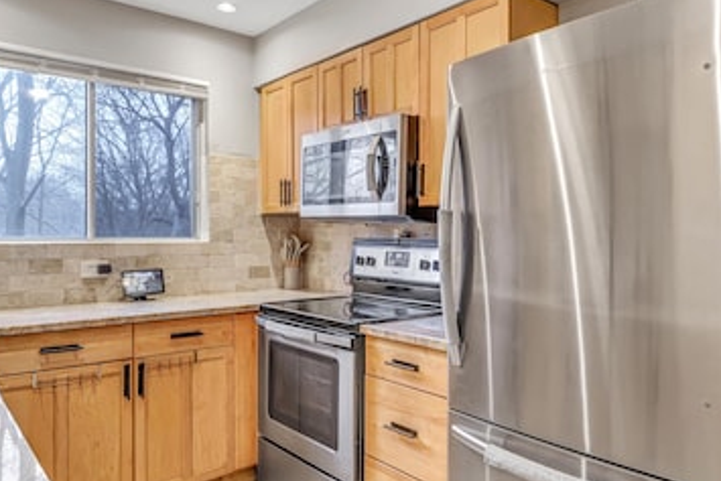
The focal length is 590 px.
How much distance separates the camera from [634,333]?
4.32 ft

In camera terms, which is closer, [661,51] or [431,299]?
[661,51]

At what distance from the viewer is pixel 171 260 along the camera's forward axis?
3.40 metres

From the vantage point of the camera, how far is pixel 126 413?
2.66 metres

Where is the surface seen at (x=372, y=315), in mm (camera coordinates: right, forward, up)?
(60, 2574, -332)

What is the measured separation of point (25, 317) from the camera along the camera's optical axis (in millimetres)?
2609

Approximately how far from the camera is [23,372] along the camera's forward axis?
2.43m

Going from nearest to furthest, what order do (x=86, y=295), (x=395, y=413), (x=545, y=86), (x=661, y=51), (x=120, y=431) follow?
1. (x=661, y=51)
2. (x=545, y=86)
3. (x=395, y=413)
4. (x=120, y=431)
5. (x=86, y=295)

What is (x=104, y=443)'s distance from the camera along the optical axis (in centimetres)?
261

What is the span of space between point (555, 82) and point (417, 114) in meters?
1.15

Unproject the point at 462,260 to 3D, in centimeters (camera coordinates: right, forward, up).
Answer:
(31, 176, -6)

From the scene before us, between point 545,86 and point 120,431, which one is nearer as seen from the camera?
point 545,86

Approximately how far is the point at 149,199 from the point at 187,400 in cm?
122

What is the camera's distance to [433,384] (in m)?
2.01

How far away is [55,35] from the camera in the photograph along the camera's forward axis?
3.07m

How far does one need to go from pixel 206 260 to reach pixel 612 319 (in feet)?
8.67

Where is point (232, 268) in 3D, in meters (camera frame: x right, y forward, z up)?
(-0.77, 3.64, -0.18)

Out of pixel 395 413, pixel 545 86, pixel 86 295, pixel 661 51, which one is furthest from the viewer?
pixel 86 295

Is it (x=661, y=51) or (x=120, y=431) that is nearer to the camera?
(x=661, y=51)

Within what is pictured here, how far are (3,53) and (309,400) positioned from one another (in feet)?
7.25

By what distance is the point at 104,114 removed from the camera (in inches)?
130

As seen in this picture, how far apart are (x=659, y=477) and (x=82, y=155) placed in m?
3.07

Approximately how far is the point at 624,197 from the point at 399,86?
5.10 ft
